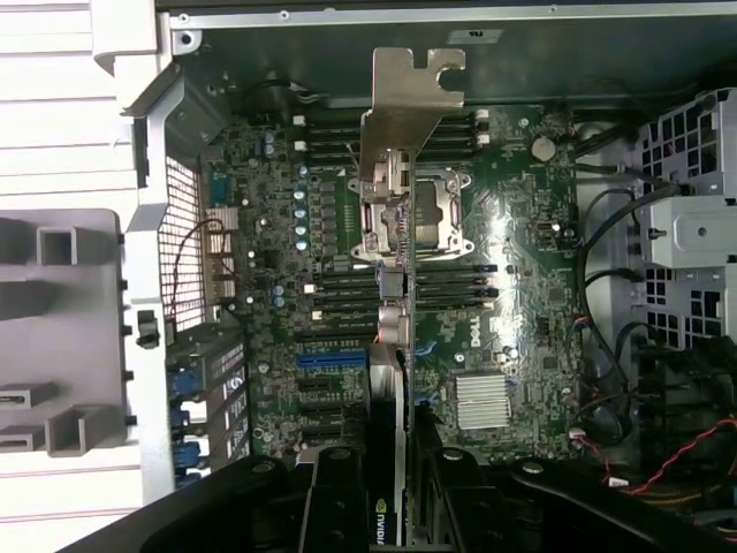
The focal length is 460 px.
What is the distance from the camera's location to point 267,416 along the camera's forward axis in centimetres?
38.1

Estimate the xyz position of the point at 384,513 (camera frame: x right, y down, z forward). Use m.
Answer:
(0.005, 0.065, 0.127)

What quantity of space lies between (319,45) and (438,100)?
0.165 metres

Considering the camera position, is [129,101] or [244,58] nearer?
[129,101]

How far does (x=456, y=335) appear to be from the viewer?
1.254ft

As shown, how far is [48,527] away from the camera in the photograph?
394 millimetres

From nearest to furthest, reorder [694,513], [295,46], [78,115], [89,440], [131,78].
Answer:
[131,78] < [295,46] < [694,513] < [89,440] < [78,115]

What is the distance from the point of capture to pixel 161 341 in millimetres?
227

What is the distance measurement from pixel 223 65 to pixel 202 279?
0.148 metres

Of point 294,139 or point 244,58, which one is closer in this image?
point 244,58

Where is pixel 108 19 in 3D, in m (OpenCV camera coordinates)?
(-0.128, -0.130, 0.222)

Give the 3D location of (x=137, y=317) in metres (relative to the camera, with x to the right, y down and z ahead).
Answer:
(-0.116, 0.018, 0.227)

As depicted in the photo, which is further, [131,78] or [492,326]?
[492,326]

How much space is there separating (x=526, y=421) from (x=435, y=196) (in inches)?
8.11

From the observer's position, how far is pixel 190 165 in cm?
32.0

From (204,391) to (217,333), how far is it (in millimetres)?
69

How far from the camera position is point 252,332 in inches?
14.88

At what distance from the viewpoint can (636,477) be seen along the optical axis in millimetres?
345

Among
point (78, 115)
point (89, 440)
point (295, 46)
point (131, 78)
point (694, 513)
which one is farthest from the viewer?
point (78, 115)

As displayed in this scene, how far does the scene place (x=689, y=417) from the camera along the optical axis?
316 millimetres

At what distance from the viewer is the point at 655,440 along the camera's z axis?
0.329m

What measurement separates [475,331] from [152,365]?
9.94 inches

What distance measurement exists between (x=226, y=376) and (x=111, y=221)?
18.4 centimetres
